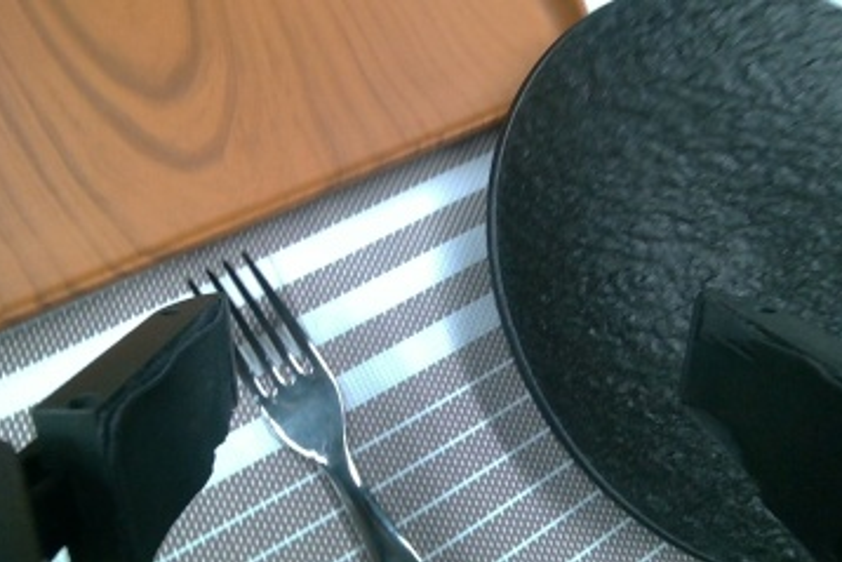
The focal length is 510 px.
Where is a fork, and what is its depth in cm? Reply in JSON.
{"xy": [295, 386], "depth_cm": 15.8}
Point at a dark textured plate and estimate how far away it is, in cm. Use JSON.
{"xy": [702, 163], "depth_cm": 19.0}
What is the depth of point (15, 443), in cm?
14.3
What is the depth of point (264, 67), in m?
0.178
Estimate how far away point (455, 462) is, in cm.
16.2
